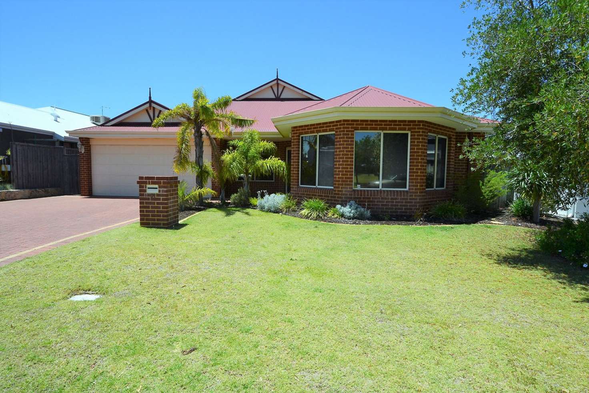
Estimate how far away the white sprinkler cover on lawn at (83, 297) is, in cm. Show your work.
Edges: (70, 297), (100, 297)
Actual size ≈ 34.2 cm
Size in pixels = 100 - 70 = 30 px
Focal length ≈ 340 px
Depth = focal length × actual size / size in pixels = 340 × 34.2 / 30 = 387.6 cm
